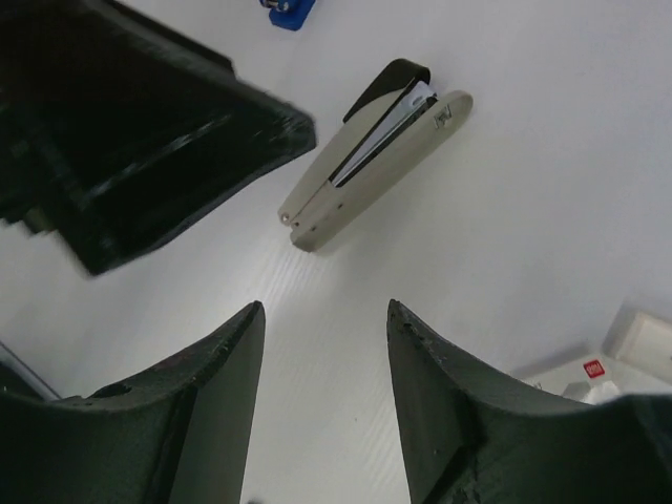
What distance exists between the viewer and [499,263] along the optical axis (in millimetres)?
266

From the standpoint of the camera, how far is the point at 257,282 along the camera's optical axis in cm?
32.2

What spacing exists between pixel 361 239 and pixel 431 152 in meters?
0.08

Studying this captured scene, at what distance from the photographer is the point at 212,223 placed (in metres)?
0.35

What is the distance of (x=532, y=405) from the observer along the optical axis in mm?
63

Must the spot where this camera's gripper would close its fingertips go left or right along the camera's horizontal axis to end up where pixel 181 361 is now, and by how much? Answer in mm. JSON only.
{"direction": "left", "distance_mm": 30}

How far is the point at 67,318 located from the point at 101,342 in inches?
1.96

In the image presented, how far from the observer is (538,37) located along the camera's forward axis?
0.926ft

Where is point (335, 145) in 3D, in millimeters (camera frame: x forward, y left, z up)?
(291, 0, 78)

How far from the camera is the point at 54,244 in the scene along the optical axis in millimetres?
406

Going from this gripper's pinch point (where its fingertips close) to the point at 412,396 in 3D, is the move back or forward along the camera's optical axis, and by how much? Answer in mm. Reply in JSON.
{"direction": "back", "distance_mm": 46}

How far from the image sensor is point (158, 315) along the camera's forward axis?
0.35 metres

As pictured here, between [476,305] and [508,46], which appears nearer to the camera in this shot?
[476,305]

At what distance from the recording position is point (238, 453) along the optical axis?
10.6 cm

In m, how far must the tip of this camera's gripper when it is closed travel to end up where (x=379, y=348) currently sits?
0.14

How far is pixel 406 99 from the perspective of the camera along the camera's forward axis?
28.0 centimetres

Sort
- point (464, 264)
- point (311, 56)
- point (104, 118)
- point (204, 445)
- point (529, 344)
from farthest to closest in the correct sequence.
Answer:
point (311, 56) → point (464, 264) → point (529, 344) → point (104, 118) → point (204, 445)

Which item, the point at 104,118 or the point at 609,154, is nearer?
the point at 104,118

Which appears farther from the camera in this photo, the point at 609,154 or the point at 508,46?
the point at 508,46

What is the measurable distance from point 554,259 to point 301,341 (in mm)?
179

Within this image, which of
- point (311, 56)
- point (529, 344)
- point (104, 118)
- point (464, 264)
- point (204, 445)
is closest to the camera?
point (204, 445)

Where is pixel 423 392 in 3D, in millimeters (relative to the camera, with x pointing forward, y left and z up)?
(92, -20, -30)

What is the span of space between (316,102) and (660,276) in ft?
0.86

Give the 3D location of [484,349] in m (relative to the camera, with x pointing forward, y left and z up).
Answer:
(0.261, -0.095, -0.060)

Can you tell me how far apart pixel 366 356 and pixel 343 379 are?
2.3 cm

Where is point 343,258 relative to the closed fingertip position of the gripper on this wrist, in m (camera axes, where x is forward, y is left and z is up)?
(0.153, -0.010, 0.018)

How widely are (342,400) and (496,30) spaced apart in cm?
28.5
